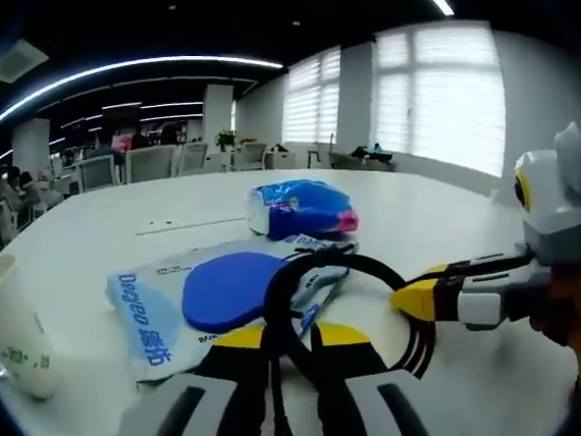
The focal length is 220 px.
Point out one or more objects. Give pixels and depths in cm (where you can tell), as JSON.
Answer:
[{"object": "white bench", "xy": [453, 221], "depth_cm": 42.4}, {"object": "cable", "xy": [325, 273]}, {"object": "pack", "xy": [166, 302], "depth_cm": 13.8}]

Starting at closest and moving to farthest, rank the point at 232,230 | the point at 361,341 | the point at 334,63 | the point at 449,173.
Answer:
the point at 361,341, the point at 232,230, the point at 449,173, the point at 334,63

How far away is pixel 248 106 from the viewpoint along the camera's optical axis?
563.6cm

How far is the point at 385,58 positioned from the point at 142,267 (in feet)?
10.60

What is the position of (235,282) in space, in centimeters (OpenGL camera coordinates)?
(-4.6, -5.4, -17.2)

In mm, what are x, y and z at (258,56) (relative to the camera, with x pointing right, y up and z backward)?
(-744, 3570, -3721)

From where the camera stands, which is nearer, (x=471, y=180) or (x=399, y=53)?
(x=471, y=180)

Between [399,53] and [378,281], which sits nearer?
[378,281]

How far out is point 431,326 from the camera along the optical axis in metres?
0.13

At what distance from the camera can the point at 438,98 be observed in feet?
5.31

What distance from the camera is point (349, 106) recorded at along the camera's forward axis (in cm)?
277.6

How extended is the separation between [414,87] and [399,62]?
0.46m

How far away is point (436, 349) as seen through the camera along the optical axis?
11.2 cm

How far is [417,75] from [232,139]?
304.4 cm

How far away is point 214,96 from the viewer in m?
5.13

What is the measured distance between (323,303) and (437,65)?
274.3 cm

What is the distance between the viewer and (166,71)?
136.37 inches

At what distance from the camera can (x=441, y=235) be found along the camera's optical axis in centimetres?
33.3
